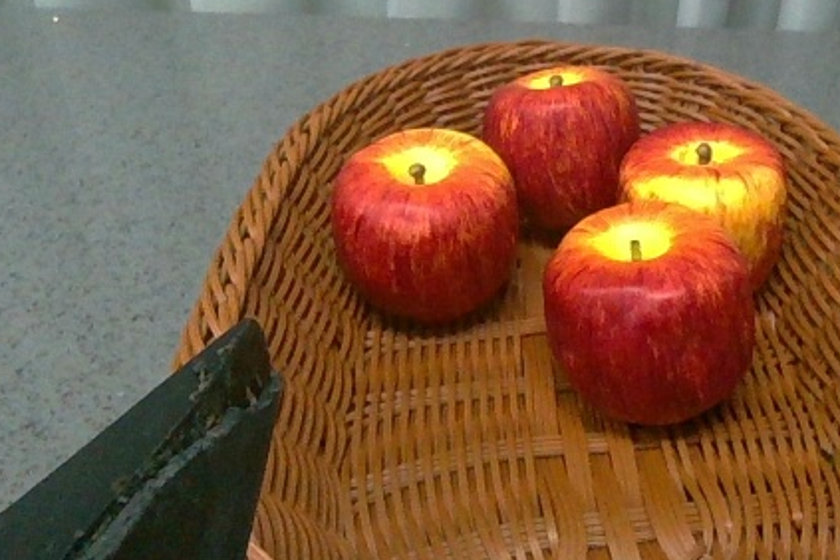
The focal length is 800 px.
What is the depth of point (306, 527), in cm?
21.4
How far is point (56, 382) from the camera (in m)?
0.298
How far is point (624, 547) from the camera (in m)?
0.234
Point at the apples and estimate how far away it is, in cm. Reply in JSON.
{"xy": [644, 306], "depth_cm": 24.1}
